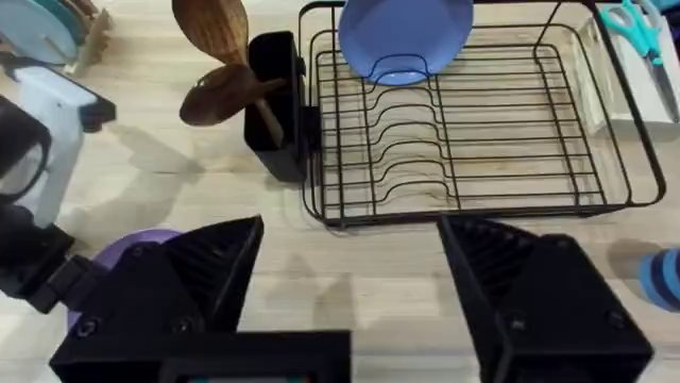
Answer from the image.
What is the direct line distance between the point at (206, 181) and the bluer plate at (404, 38)? Tell me briefly.
Just about 329 millimetres.

